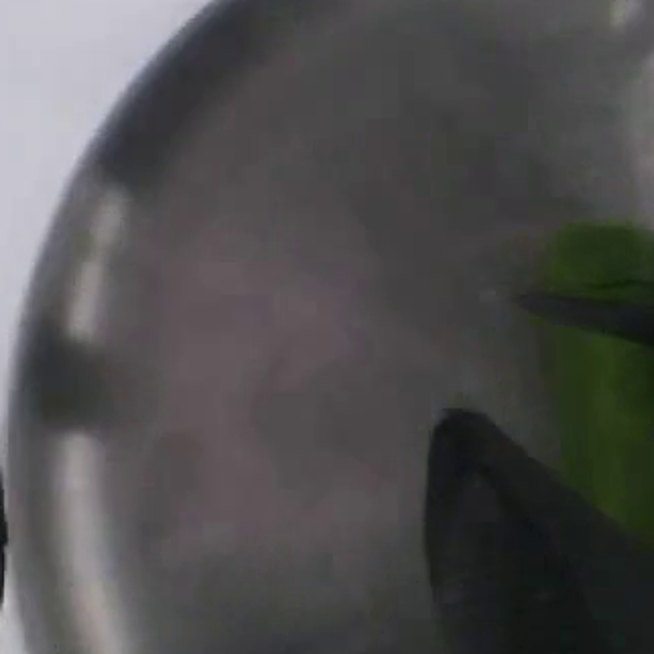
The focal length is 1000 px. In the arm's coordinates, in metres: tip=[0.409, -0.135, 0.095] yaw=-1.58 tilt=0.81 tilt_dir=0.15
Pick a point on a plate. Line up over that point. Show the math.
Plate: pixel (265, 285)
Spot straight below the gripper: (273, 556)
Offset right in the image ≈ 0.000 m
Offset up in the image ≈ 0.053 m
Image right, in the arm's axes = (cos(yaw), sin(yaw)) = (cos(-1.58), sin(-1.58)) = (-0.009, -1.000)
Image up, in the arm's axes = (-sin(yaw), cos(yaw)) = (1.000, -0.009)
Move = offset right · image right + offset up · image up = 0.000 · (-0.009, -1.000) + 0.053 · (1.000, -0.009) = (0.053, 0.000) m
New position = tip + move = (0.409, -0.135) + (0.053, 0.000) = (0.462, -0.135) m
Length of the move = √(0.053² + 0.000²) = 0.053 m
Lined up already (within 0.02 m)? 0.053 ≥ 0.02, so no
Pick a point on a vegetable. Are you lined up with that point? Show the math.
Vegetable: pixel (620, 386)
Spot straight below the gripper: (273, 556)
Offset right in the image ≈ 0.065 m
Offset up in the image ≈ 0.030 m
Image right, in the arm's axes = (cos(yaw), sin(yaw)) = (cos(-1.58), sin(-1.58)) = (-0.009, -1.000)
Image up, in the arm's axes = (-sin(yaw), cos(yaw)) = (1.000, -0.009)
Move = offset right · image right + offset up · image up = 0.065 · (-0.009, -1.000) + 0.030 · (1.000, -0.009) = (0.029, -0.065) m
New position = tip + move = (0.409, -0.135) + (0.029, -0.065) = (0.438, -0.200) m
Length of the move = √(0.029² + (-0.065)²) = 0.071 m
Lined up (within 0.02 m)? 0.071 ≥ 0.02, so no
